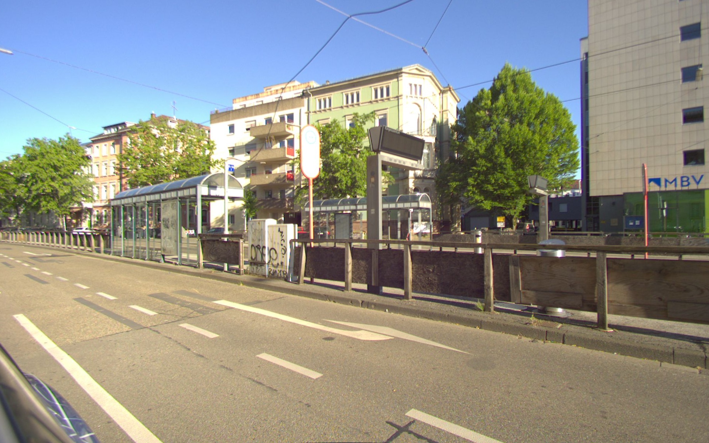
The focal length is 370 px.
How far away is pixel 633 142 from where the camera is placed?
3169 cm

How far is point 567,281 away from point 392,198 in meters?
31.3

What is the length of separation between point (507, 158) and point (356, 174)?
11557 millimetres

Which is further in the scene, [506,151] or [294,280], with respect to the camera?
[506,151]

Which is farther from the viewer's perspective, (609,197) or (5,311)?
(609,197)

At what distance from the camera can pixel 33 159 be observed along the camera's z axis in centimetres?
5325

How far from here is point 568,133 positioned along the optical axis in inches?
1223

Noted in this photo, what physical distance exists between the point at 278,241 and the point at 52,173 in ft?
192

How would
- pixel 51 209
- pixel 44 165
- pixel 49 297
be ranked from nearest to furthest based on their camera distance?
pixel 49 297, pixel 44 165, pixel 51 209

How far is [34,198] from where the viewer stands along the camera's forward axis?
5870cm

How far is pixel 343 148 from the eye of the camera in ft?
105

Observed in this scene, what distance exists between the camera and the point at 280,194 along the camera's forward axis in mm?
42886

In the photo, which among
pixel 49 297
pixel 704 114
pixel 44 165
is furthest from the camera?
pixel 44 165

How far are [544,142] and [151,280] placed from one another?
2881 cm

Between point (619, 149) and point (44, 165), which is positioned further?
point (44, 165)

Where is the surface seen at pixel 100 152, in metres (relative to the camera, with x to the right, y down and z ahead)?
(-40.42, -10.74, 59.98)

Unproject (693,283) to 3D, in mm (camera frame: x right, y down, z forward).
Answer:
(3813, 677, 4079)

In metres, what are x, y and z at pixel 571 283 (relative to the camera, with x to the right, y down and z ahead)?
(2.94, 0.81, 4.86)

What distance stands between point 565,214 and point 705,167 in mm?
36794

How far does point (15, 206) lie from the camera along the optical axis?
61.8 meters

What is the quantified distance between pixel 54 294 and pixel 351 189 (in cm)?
2709

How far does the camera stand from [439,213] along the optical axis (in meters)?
40.2

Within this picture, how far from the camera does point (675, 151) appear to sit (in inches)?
1177
